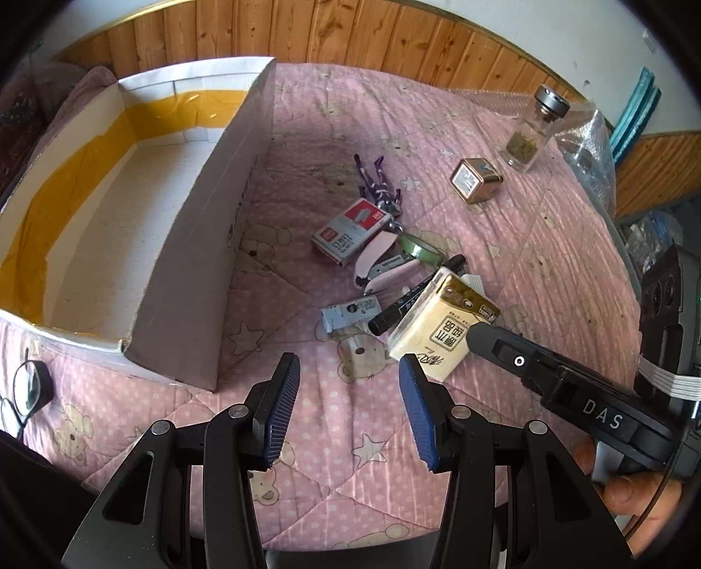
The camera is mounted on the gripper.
Question: Depth-wise, the spot at (240,250) or the pink blanket near (548,245): which comes first?
Answer: the spot at (240,250)

Question: I need the actual distance from the big white box near (193,245) to the pink blanket near (548,245), not the on-screen one. [centimetres]
Answer: 43.9 cm

Question: depth of the big white box near (193,245)
[centimetres]
Answer: 11.9 cm

Question: Relative to the camera, is the spot at (516,323) farther off than the spot at (554,167)? True or false?
Answer: false

Question: I need to know: is the spot at (554,256) nearer the camera than the spot at (170,165) is? True or false?
Answer: false

Question: Estimate the camera's range to the spot at (420,282). [centimetres]
Answer: 24.6 cm

Question: If you stretched a string from the spot at (170,165) straight to the spot at (344,293), how long would it be? [centimetres]
Answer: 27.5 cm

